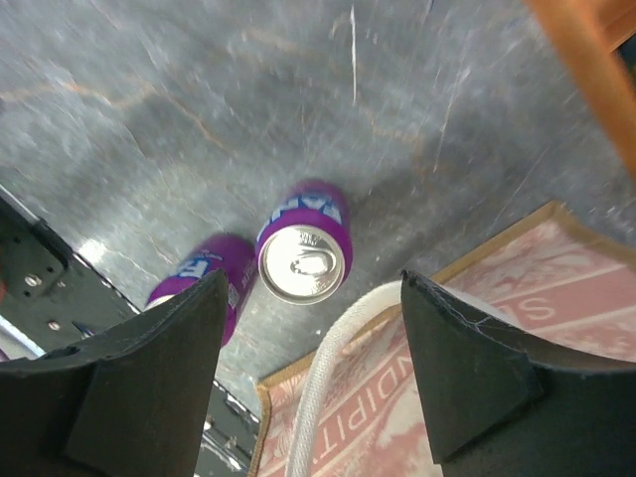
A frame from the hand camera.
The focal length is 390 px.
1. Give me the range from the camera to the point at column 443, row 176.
The depth is 13.0 in.
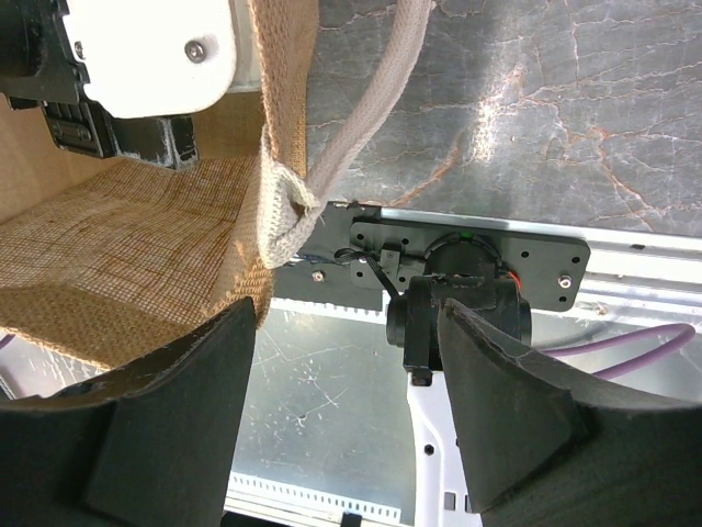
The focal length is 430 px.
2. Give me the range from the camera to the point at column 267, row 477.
The depth is 25.3 in.
